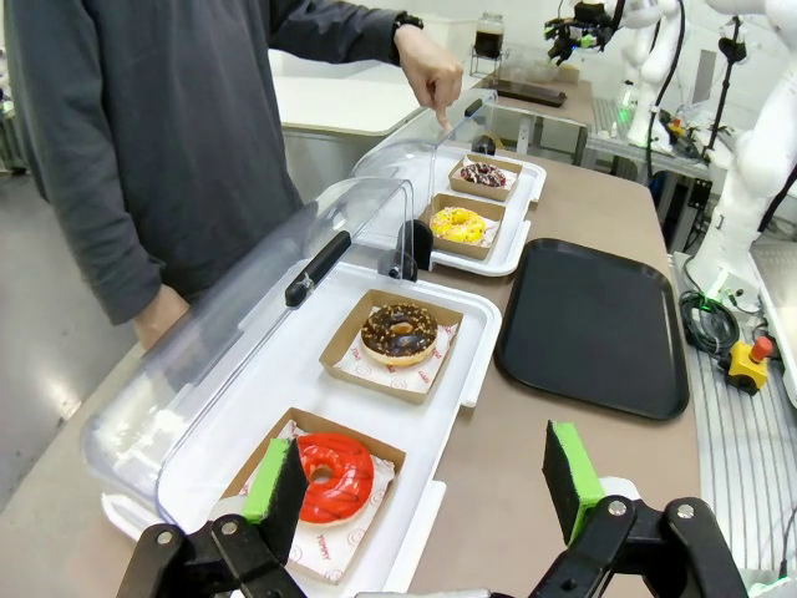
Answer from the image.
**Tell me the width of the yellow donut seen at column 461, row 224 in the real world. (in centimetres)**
The yellow donut seen at column 461, row 224 is approximately 9.1 centimetres in width.

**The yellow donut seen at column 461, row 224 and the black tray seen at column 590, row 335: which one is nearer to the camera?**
Of the yellow donut seen at column 461, row 224 and the black tray seen at column 590, row 335, the shallower in depth is the black tray.

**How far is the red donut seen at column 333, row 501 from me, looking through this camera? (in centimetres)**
The camera sees the red donut seen at column 333, row 501 at a depth of 37.2 centimetres.

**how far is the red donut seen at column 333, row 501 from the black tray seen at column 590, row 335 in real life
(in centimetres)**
Taking depth into account, the black tray seen at column 590, row 335 and the red donut seen at column 333, row 501 are 41.2 centimetres apart.

